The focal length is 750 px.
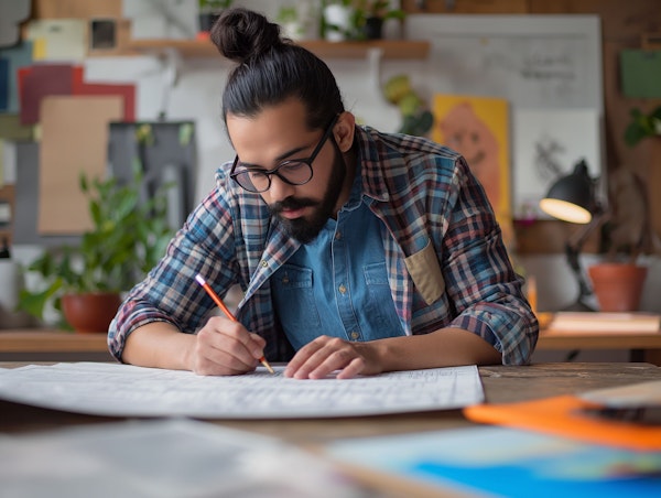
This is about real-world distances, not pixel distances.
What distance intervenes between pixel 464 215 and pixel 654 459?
93 cm

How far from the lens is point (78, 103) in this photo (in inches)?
114

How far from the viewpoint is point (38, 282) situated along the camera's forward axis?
2838mm

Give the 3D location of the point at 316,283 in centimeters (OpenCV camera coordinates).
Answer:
(-3, 7, 145)

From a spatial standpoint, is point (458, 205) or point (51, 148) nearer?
point (458, 205)

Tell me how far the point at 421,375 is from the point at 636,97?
2.30m

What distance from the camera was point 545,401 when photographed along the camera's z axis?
2.05 ft

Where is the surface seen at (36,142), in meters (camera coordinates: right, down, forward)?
(-1.13, -0.41, 2.90)

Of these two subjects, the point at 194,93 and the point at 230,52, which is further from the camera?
the point at 194,93

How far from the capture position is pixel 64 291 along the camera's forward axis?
2709 mm

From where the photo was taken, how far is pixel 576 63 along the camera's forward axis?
2885 mm

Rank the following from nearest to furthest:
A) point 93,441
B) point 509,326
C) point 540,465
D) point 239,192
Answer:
point 540,465
point 93,441
point 509,326
point 239,192

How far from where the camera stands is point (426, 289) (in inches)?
53.4

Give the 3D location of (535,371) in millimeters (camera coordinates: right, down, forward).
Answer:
(285, 170, 1044)

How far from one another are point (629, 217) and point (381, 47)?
1.13m

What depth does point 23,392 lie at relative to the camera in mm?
765

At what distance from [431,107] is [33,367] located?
2088 millimetres

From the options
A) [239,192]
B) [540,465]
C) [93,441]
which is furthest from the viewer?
[239,192]

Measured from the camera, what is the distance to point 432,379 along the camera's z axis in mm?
908

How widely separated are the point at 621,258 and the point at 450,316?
5.51 ft

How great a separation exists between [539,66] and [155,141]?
1.49 metres

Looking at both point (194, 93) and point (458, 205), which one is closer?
point (458, 205)

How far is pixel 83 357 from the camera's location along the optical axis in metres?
2.55
